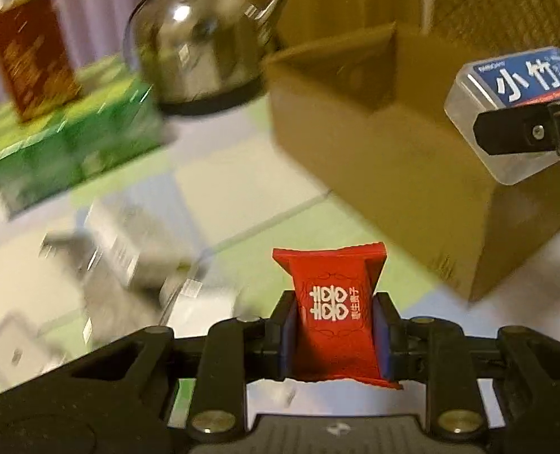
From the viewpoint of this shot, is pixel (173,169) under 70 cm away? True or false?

True

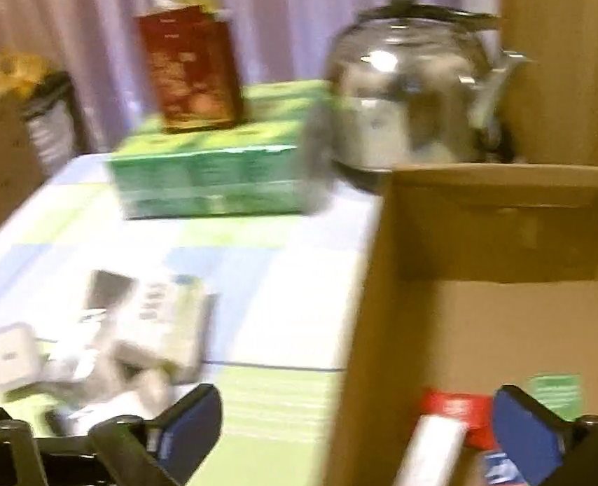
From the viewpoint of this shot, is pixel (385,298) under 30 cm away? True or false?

False

